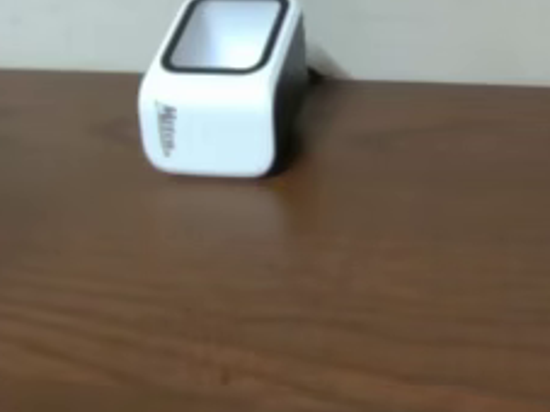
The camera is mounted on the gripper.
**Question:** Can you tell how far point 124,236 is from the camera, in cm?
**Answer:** 47.5

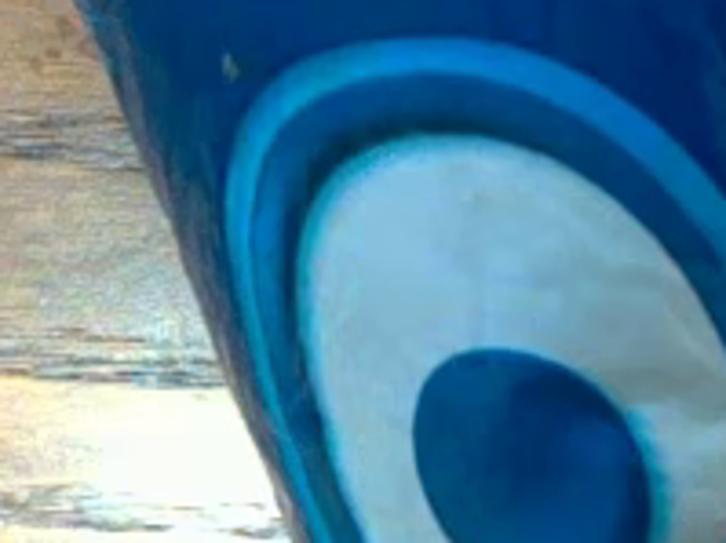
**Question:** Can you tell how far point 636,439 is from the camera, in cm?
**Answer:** 6.0

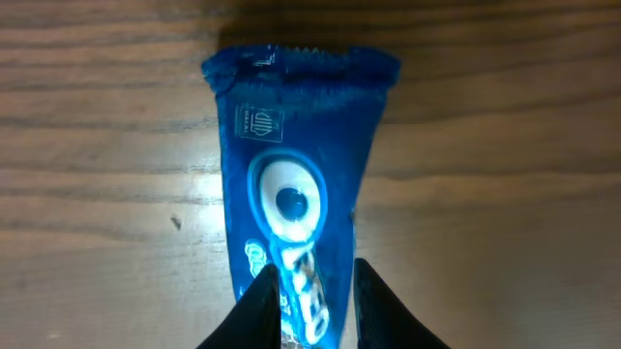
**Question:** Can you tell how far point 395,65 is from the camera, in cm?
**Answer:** 11.7

